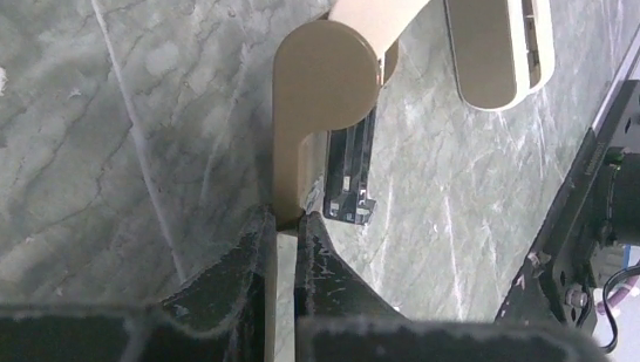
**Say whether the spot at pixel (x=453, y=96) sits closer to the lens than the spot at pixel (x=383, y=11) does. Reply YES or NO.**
NO

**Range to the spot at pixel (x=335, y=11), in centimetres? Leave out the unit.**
10.9

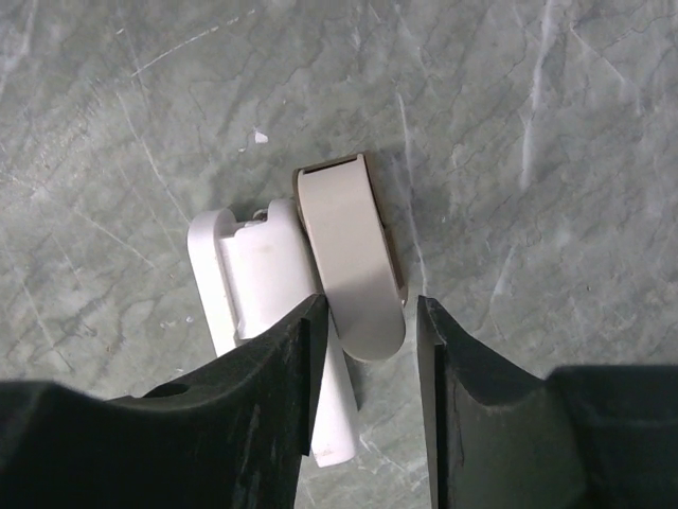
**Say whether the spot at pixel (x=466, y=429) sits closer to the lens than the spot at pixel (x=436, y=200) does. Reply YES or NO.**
YES

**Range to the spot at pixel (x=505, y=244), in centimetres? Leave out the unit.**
17.3

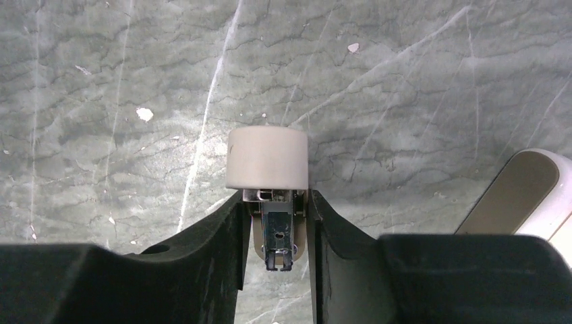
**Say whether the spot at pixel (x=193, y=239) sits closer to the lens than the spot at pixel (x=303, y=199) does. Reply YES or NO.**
YES

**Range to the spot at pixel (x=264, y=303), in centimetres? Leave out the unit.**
18.8

